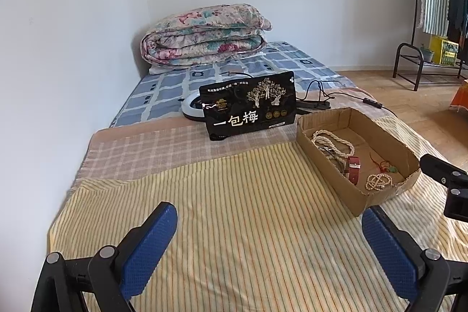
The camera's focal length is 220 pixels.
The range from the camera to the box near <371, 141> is 49.8 centimetres.
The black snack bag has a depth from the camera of 54.2 centimetres.
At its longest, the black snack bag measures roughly 23.4 centimetres.
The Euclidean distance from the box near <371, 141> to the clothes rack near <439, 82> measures 228.2 centimetres.
